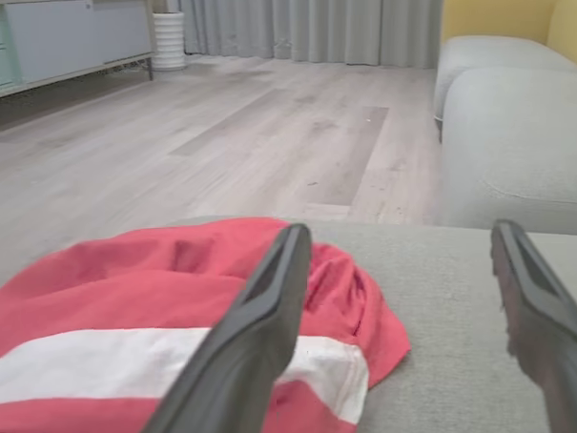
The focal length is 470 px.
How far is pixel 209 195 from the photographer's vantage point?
4.872 feet

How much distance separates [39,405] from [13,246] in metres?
1.189

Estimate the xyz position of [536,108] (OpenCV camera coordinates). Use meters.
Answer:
(0.536, -0.238, 0.926)

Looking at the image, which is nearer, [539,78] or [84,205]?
[539,78]

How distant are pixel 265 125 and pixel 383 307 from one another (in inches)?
73.49

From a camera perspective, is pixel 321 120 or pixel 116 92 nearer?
pixel 321 120

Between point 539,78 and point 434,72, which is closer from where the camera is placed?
point 539,78

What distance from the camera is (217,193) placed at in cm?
149.6

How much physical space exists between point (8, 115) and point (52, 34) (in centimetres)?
41.3

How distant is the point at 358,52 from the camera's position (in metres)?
3.691

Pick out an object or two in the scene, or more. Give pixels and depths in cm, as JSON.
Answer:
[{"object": "red garment", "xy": [102, 291], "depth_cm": 27.6}]

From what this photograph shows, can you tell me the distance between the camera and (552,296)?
0.074m

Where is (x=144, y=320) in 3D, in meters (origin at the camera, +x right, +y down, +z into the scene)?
(-0.070, 0.052, 0.257)

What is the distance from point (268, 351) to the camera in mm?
80

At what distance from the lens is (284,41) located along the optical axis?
3.821 meters

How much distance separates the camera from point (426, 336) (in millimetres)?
314

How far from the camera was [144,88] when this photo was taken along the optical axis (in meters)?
2.882

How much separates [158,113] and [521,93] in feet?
5.783
